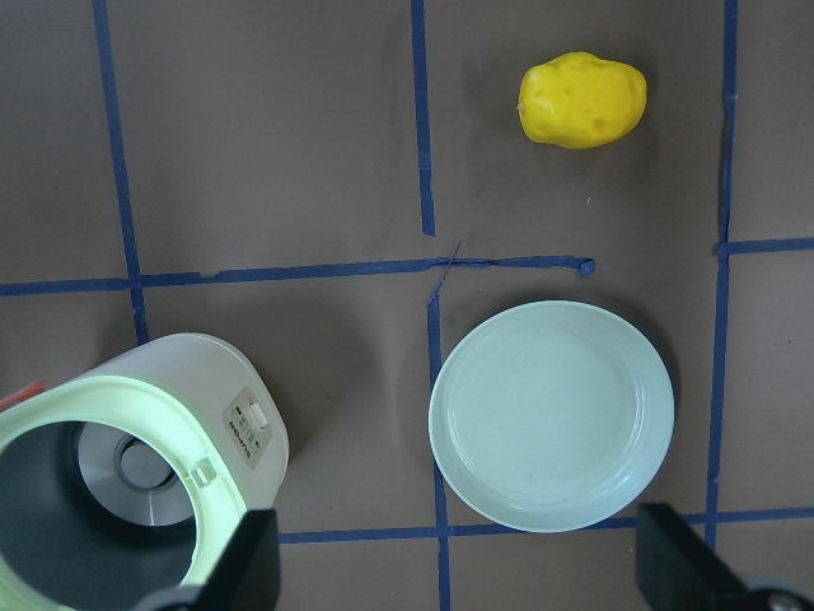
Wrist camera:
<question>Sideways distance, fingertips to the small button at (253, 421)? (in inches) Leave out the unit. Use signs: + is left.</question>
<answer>5</answer>
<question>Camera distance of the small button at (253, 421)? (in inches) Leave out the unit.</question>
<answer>17</answer>
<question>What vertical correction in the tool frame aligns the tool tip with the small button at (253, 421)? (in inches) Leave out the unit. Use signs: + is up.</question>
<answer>-2</answer>
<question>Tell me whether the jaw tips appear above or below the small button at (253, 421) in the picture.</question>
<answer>below</answer>
